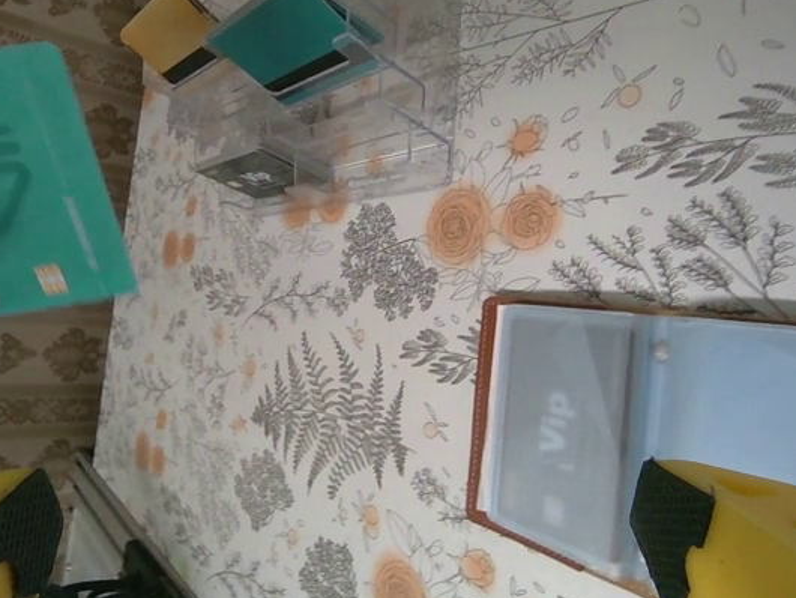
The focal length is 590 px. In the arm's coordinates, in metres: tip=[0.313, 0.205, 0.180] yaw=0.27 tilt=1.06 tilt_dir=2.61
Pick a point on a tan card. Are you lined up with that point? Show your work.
Tan card: pixel (168, 29)
Where the gripper would land if lowered straight down: (720, 443)
Gap right in the picture ≈ -0.227 m
Gap up in the picture ≈ 0.237 m
Picture right, in the arm's axes = (cos(yaw), sin(yaw)) = (cos(0.27), sin(0.27)) = (0.964, 0.267)
Picture up, in the arm's axes = (-sin(yaw), cos(yaw)) = (-0.267, 0.964)
Move = gap right × picture right + gap up × picture up = -0.227 × (0.964, 0.267) + 0.237 × (-0.267, 0.964) = (-0.282, 0.168) m
Goal = tip + move = (0.313, 0.205) + (-0.282, 0.168) = (0.031, 0.373) m
Length of the move = √((-0.282)² + 0.168²) = 0.328 m
Lined up (within 0.02 m)? 0.328 ≥ 0.02, so no
